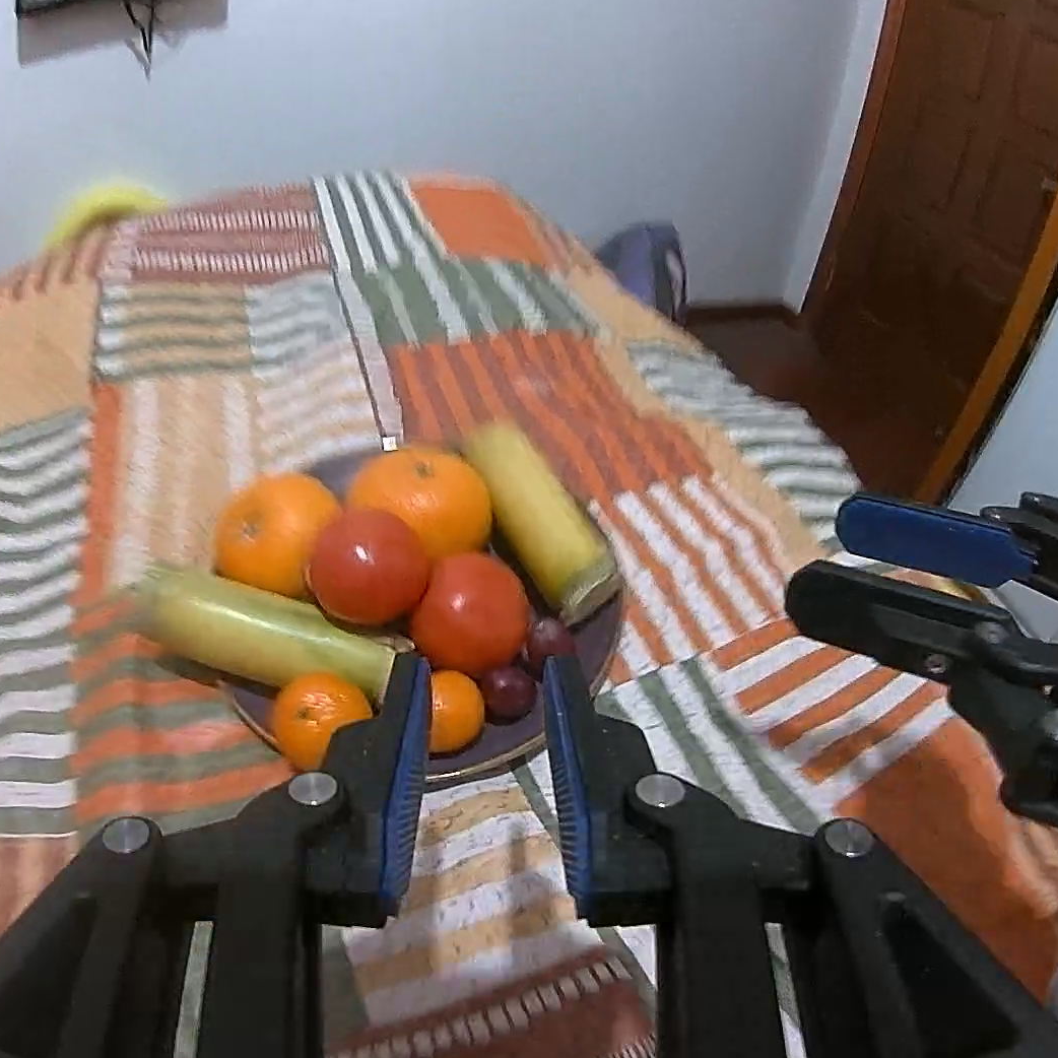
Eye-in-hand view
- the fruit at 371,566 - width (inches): 1.8
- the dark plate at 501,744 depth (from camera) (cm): 23.0
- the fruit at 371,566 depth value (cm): 22.6
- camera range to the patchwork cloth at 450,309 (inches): 18.5
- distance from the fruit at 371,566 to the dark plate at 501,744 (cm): 8.5
